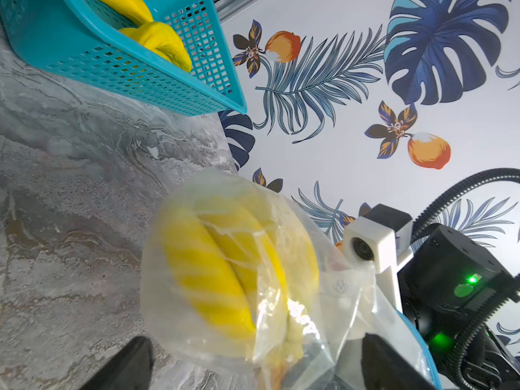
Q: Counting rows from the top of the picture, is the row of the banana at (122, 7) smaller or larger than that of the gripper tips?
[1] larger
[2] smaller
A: 2
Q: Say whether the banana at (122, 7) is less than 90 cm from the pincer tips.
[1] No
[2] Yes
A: 2
